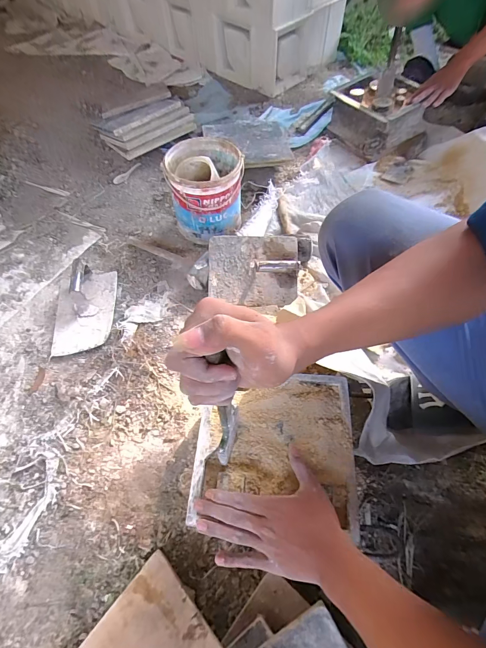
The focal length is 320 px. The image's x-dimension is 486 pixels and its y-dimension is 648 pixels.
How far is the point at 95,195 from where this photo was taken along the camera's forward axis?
98.0 cm

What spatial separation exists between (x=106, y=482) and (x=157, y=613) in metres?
0.22

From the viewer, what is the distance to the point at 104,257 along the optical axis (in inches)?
33.89

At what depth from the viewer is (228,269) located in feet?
2.49

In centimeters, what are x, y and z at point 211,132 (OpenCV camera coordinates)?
(-9.9, -60.0, 101.8)

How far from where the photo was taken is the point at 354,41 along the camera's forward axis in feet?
4.76

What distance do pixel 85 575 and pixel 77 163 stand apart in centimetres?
109.5

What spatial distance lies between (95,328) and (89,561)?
17.31 inches

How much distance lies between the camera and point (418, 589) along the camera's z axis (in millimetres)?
497

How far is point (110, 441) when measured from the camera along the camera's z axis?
0.62m

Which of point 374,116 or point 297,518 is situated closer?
point 297,518

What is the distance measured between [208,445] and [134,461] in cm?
20.9

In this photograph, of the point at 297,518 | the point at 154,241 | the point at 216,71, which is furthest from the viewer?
the point at 216,71

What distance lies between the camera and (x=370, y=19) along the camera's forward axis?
1.55 m

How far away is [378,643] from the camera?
27.0 cm

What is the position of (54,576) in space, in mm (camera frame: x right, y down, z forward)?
(-300, 402, 515)

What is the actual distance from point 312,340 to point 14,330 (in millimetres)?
769

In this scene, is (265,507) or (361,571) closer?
(361,571)

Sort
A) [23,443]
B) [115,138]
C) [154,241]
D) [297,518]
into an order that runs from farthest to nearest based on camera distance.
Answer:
1. [115,138]
2. [154,241]
3. [23,443]
4. [297,518]

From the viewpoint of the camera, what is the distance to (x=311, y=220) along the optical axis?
2.904ft

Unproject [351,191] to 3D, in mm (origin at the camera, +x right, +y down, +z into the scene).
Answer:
(327, -397, 975)

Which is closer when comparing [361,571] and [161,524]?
[361,571]

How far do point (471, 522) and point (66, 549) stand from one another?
2.177 ft
